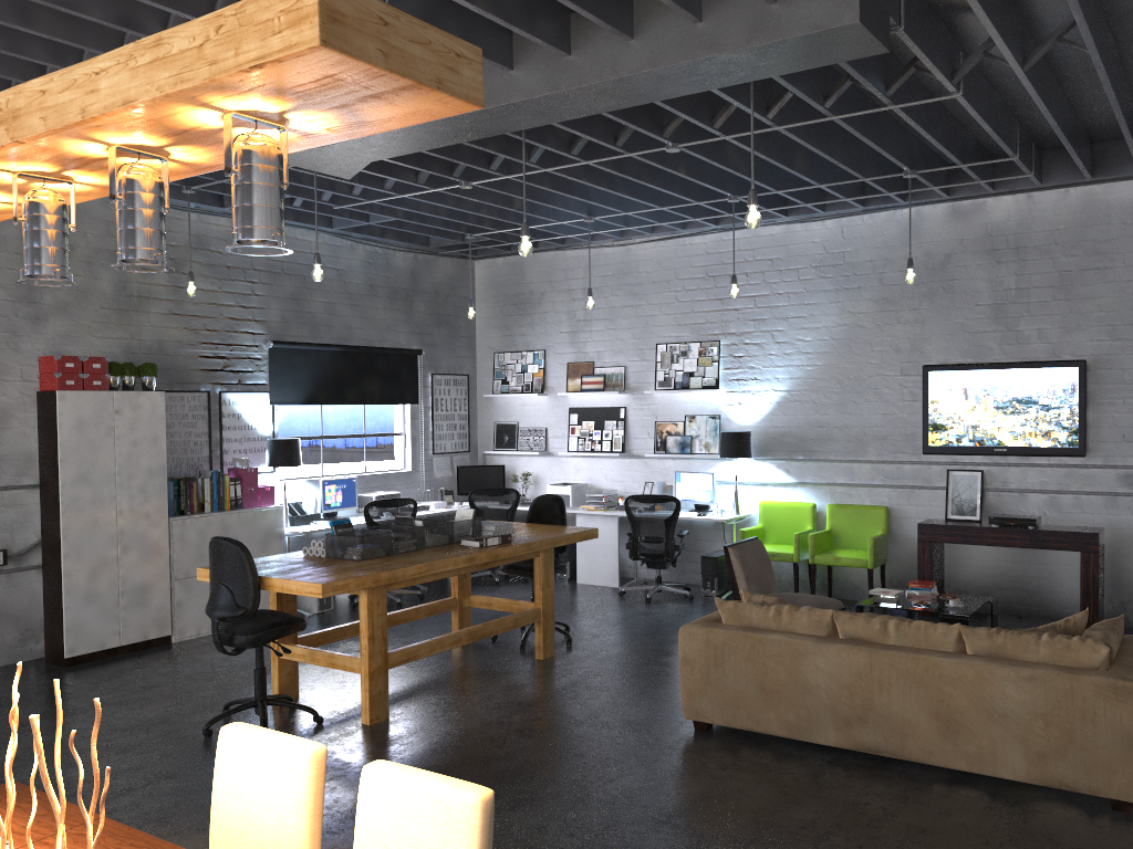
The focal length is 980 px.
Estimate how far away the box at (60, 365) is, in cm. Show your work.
Opposite edges: (38, 365), (82, 364)
Actual span ~ 32.6 cm
Span in pixels = sqrt((82 - 38)**2 + (365 - 364)**2) = 44 px
Depth = focal length * actual span / span in pixels = 980 * 32.6 / 44 = 726.1 cm
